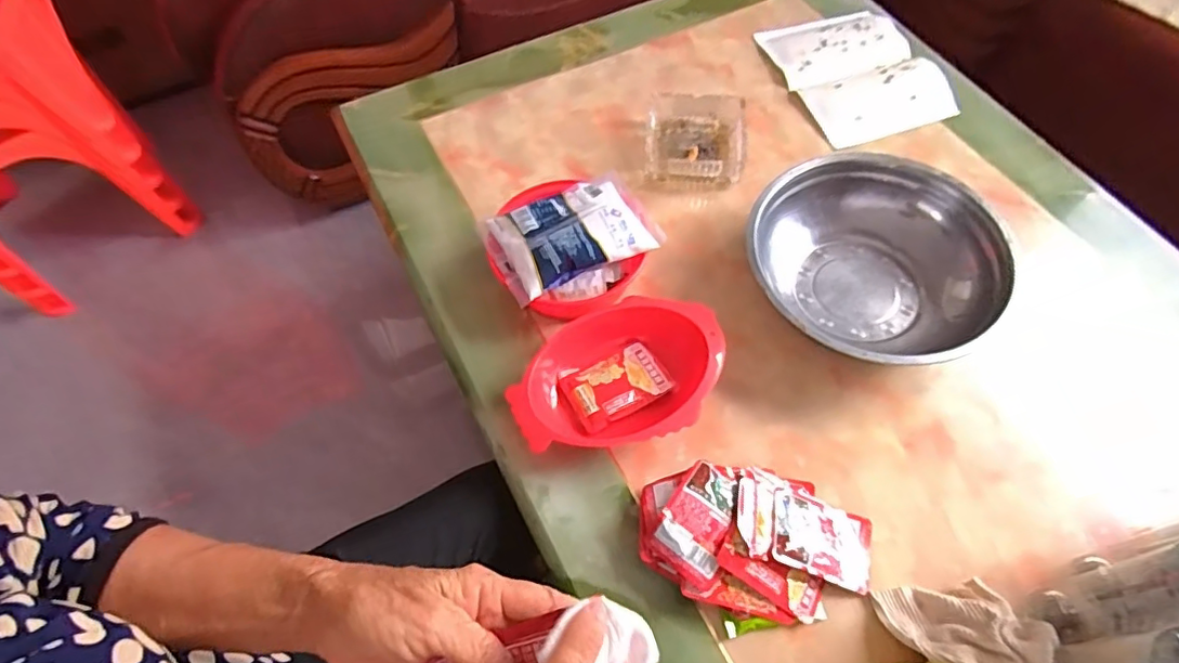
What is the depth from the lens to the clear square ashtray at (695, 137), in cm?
75.8
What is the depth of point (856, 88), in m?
0.81
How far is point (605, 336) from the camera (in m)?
0.58
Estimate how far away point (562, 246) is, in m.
0.62
